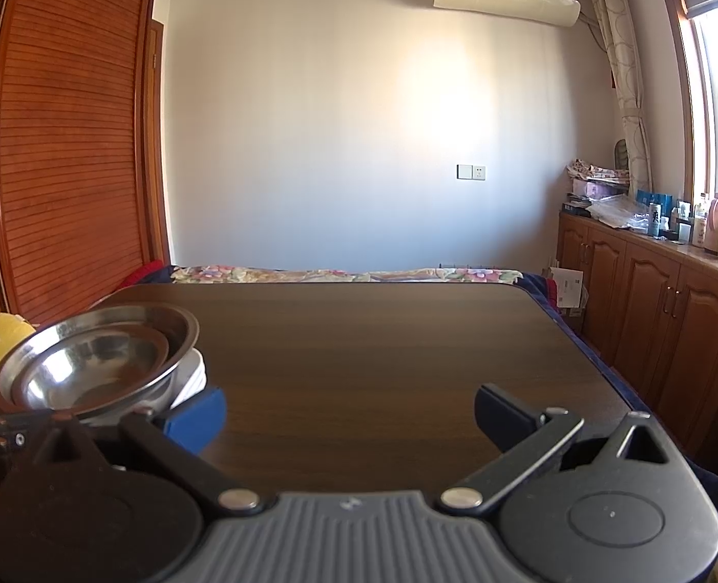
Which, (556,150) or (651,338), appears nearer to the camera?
(651,338)

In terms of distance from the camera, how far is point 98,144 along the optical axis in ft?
3.231

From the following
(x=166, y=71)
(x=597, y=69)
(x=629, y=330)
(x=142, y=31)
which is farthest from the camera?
(x=166, y=71)

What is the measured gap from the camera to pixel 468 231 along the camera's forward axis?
7.116 ft

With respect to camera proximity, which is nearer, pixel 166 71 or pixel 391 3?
pixel 391 3

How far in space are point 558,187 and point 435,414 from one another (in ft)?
7.273

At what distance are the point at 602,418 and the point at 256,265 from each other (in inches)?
89.79

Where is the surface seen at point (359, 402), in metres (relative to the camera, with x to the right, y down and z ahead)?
(0.001, 0.088, 0.293)

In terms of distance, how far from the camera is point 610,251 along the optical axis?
1508 mm

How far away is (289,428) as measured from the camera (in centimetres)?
26.1

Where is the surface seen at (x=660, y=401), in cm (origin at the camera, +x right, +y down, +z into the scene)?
(114.7, 40.5, 105.6)

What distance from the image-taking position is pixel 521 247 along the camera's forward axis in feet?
7.089

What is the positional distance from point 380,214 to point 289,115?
2.657 feet

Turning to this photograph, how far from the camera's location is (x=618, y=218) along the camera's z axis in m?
1.447

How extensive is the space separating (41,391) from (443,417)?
1.026 feet

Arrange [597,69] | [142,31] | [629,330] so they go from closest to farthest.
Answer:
[142,31] → [629,330] → [597,69]

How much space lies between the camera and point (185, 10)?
1.835 meters

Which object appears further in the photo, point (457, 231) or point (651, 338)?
point (457, 231)

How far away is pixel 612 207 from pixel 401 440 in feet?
6.249

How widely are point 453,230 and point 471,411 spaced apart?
2.010m

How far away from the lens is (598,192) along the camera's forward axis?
68.26 inches

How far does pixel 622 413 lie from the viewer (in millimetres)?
243

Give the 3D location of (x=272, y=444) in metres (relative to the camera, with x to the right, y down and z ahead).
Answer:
(-0.060, 0.106, 0.243)
